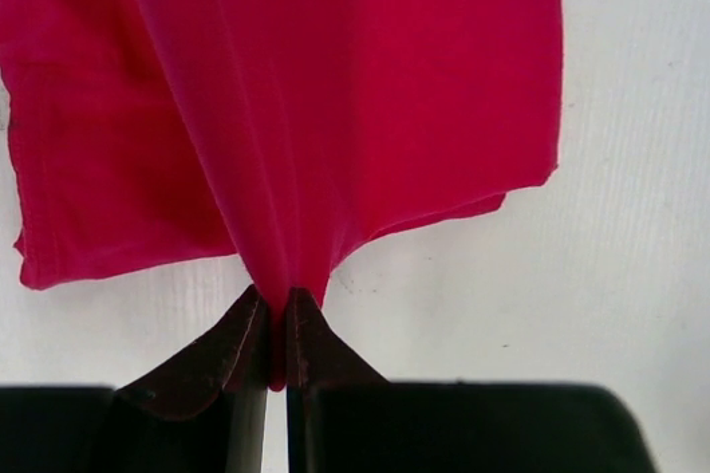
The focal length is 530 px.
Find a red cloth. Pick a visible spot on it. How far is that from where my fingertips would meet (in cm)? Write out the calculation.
Where the fingertips would meet: pixel (280, 298), depth ≈ 14.9 cm
Red cloth: pixel (361, 59), depth ≈ 21.4 cm
Forward = object depth − fingertip depth = 21.4 − 14.9 = 6.5 cm
Right of the fingertips ≈ 3.1 cm
Down from the fingertips ≈ -9.0 cm
Straight-line distance = √(forward² + right² + down²) = √(6.5² + 3.1² + (-9.0)²) = 11.5 cm
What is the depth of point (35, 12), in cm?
18.9
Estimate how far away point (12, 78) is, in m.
0.195
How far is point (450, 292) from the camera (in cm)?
27.4
